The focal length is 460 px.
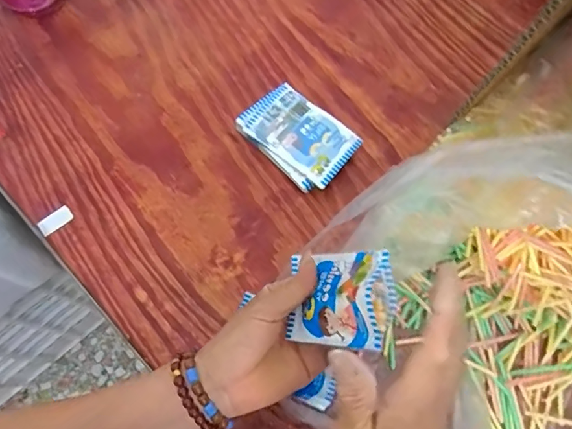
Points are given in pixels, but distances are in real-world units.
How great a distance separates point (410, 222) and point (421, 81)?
20.8 centimetres

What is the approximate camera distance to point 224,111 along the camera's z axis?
1.641 ft

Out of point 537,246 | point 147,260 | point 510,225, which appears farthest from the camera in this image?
point 147,260

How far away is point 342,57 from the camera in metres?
0.52

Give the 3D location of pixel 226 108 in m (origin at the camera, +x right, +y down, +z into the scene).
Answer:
(-0.065, -0.115, 0.502)

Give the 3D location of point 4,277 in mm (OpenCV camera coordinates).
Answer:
(-334, 74, 548)

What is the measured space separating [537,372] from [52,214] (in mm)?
479

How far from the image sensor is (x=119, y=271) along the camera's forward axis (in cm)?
44.6

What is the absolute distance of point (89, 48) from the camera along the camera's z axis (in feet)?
1.71

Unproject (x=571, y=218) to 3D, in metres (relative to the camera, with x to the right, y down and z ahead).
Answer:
(0.198, 0.002, 0.321)

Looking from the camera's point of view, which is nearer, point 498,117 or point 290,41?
point 498,117

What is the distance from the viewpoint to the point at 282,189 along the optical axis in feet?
1.56

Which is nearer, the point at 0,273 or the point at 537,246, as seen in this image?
the point at 537,246

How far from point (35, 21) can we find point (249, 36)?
250 millimetres

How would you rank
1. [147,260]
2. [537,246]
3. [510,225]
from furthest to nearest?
1. [147,260]
2. [537,246]
3. [510,225]

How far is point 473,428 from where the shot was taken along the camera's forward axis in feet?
1.27

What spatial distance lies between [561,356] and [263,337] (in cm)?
27.5

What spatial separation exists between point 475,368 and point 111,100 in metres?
0.45

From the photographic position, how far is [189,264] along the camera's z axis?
17.72 inches

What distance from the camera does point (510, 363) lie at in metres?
0.42

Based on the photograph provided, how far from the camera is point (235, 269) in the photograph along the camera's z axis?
44.6cm

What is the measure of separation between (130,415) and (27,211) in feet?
0.82

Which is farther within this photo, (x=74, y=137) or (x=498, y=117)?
(x=74, y=137)
